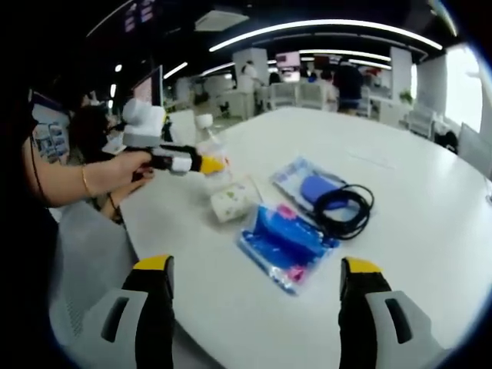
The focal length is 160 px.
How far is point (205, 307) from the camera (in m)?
0.169
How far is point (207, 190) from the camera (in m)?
0.381
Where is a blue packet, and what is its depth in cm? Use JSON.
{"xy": [284, 245], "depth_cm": 21.8}
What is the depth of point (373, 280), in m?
0.062
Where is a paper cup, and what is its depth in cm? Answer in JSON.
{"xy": [233, 203], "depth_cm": 26.3}
